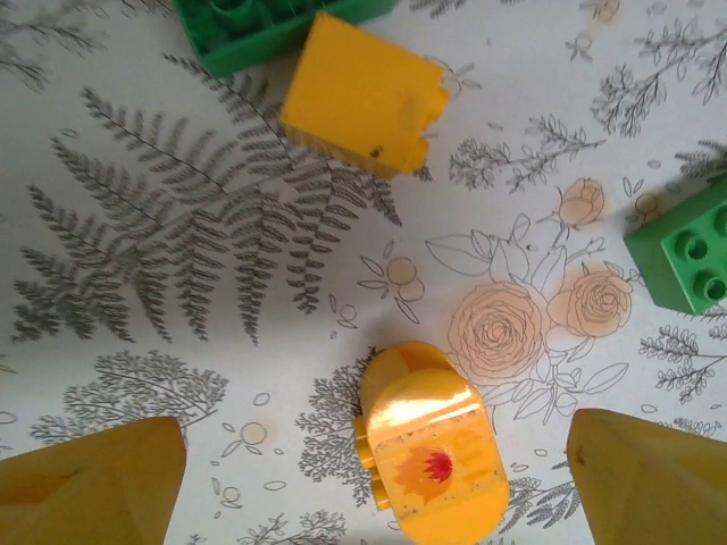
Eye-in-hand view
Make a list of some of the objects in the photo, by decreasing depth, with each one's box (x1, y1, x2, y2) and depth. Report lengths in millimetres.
green toy block: [625, 176, 727, 315]; 149 mm
yellow rounded toy block: [354, 342, 509, 545]; 136 mm
green toy block: [174, 0, 398, 77]; 133 mm
yellow toy block: [281, 12, 449, 178]; 124 mm

